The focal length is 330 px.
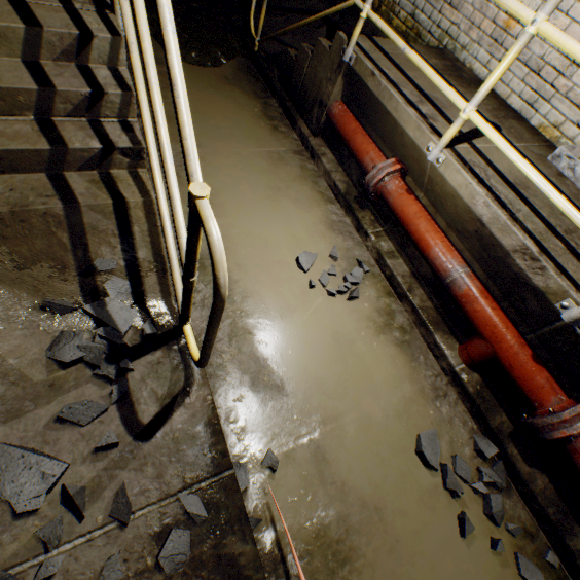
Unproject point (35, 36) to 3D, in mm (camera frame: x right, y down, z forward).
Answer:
(-1322, -1317, 1599)

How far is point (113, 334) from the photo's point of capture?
1683 mm

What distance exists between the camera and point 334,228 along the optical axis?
2.94 metres

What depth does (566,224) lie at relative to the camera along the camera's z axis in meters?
2.14

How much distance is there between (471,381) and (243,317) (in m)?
1.65

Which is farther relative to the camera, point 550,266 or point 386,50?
point 386,50

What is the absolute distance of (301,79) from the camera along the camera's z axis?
10.9 ft

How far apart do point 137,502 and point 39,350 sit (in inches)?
33.1

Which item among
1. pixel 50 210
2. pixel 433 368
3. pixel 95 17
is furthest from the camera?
pixel 433 368

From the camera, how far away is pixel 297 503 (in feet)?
5.84

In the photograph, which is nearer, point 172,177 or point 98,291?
point 172,177

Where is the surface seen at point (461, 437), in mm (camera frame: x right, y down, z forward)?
(1128, 971, 2273)

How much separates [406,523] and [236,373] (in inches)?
49.1

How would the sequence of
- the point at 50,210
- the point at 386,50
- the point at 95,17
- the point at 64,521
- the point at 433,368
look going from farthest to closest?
the point at 386,50 → the point at 433,368 → the point at 95,17 → the point at 50,210 → the point at 64,521

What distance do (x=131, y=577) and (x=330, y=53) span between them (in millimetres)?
3738

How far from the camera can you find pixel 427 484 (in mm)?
2043

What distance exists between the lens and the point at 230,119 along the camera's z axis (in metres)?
3.31

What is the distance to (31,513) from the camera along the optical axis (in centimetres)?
126

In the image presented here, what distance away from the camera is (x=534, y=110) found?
113 inches

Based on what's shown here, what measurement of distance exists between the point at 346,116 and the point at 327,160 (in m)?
0.42

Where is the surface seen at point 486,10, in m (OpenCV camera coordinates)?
(1.81, -2.58, 2.99)

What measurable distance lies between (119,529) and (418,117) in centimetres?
290

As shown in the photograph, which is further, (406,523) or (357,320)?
(357,320)
